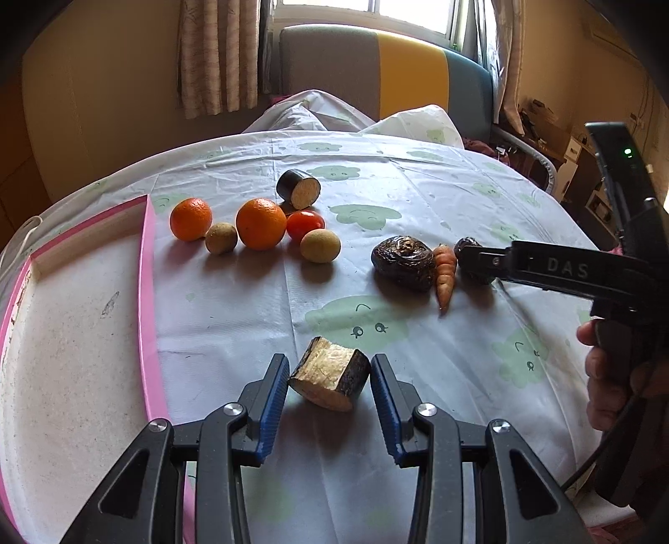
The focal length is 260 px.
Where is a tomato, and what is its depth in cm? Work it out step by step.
Location: (305, 225)
Opposite edges: (288, 234), (318, 214)
Size in the image = √((318 − 288)² + (234 − 214)²) = 36 px
Actual size ≈ 2.9 cm
Distance from the camera = focal length × actual size ÷ size in the image = 260 × 2.9 ÷ 36 = 20.9 cm
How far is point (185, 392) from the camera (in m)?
0.119
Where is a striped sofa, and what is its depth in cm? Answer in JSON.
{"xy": [384, 79], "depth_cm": 77.7}
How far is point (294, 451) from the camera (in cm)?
10.6
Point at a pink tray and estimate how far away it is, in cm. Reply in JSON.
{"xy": [147, 293], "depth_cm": 14.2}
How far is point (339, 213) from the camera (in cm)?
23.8
